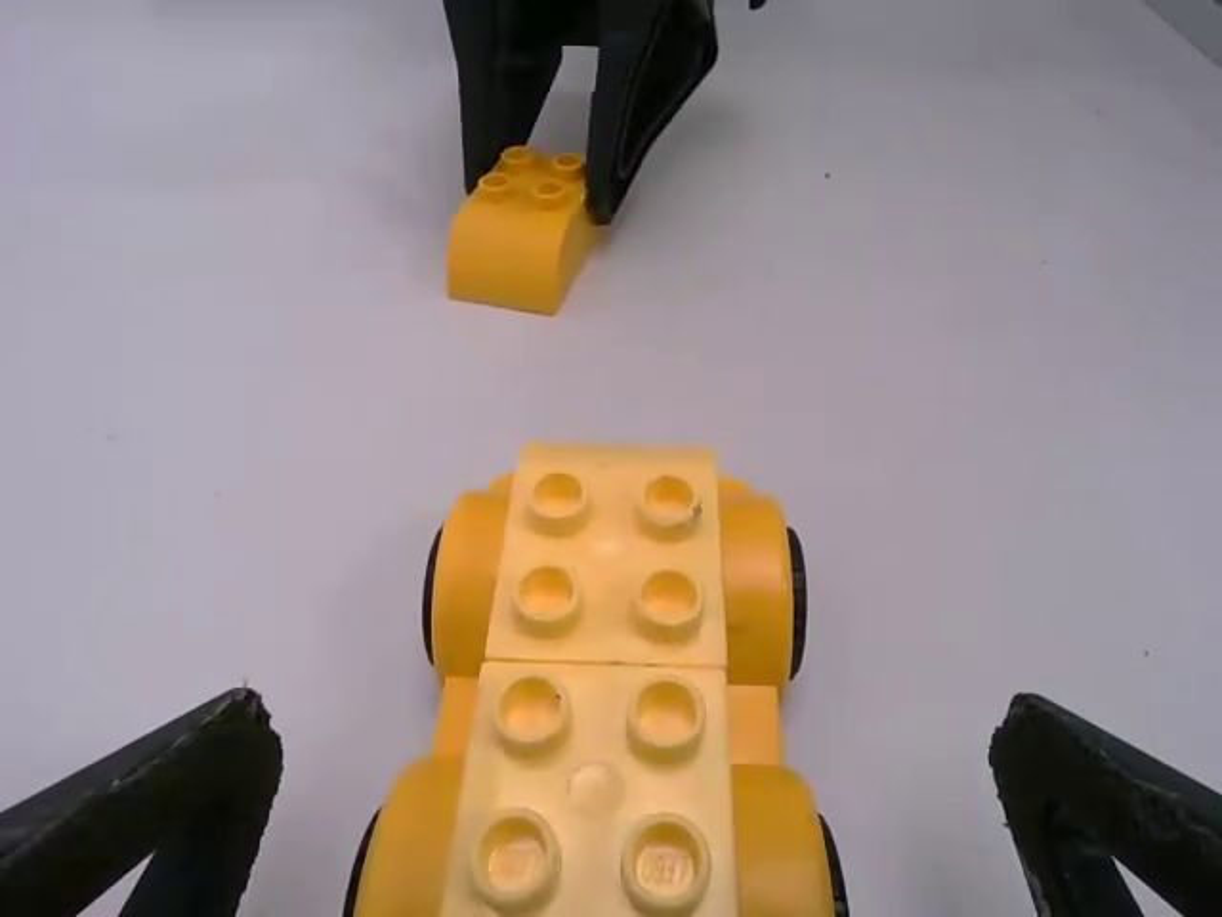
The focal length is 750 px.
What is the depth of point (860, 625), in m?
0.143
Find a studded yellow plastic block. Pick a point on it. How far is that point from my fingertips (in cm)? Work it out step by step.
Where the fingertips would meet: at (631, 736), depth ≈ 9.5 cm
Studded yellow plastic block: at (596, 807), depth ≈ 8.4 cm
Forward = object depth - fingertip depth = 8.4 - 9.5 = -1.1 cm
Right of the fingertips ≈ -0.4 cm
Down from the fingertips ≈ 0.4 cm
Straight-line distance = √(forward² + right² + down²) = √((-1.1)² + (-0.4)² + 0.4²) = 1.2 cm
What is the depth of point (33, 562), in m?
0.153
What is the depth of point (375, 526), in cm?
15.9
